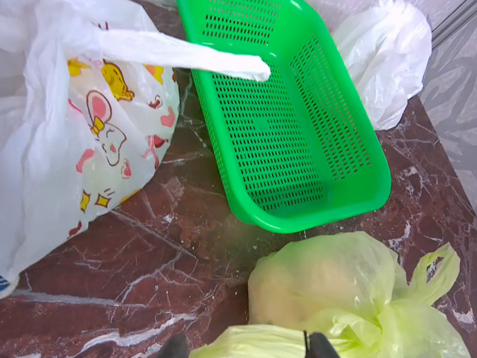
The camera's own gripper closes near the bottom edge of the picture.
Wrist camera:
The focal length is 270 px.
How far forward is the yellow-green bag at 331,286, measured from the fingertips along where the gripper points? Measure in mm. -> 123
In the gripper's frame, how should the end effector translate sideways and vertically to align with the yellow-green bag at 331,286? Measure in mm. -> right by 79; down by 93
